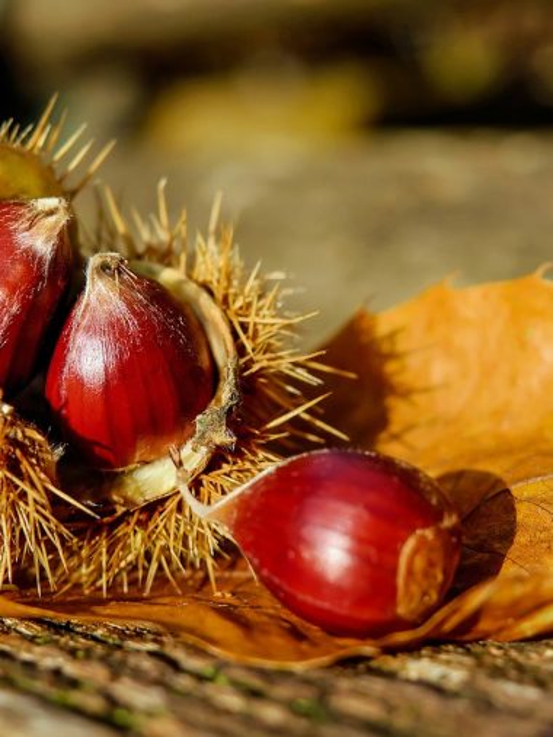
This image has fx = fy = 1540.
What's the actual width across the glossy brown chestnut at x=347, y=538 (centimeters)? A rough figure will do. 2 cm
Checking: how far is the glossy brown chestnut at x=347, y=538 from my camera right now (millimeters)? 194 mm
